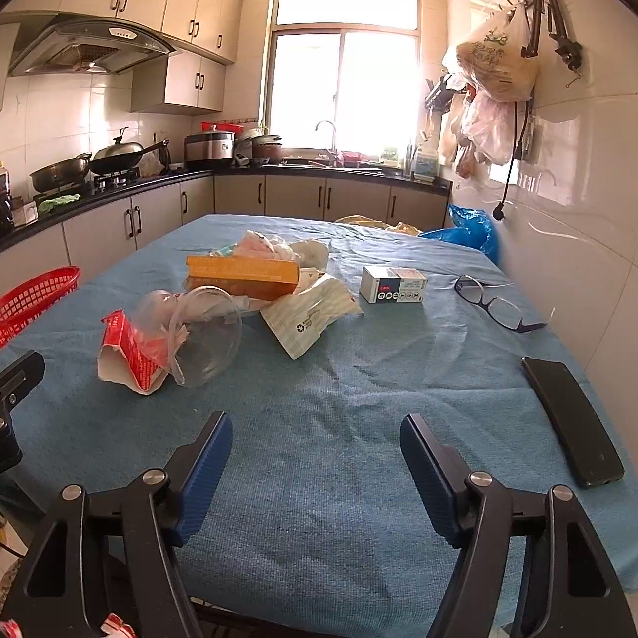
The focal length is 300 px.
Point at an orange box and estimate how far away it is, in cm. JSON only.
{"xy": [242, 277], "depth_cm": 25.7}
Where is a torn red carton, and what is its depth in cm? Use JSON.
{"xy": [131, 352], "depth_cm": 19.6}
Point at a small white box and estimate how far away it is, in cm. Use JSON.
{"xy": [393, 285], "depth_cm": 35.5}
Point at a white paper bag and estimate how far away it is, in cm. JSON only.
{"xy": [308, 317], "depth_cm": 26.5}
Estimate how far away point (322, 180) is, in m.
1.582
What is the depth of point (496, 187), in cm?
81.8
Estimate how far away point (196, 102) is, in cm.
150.1
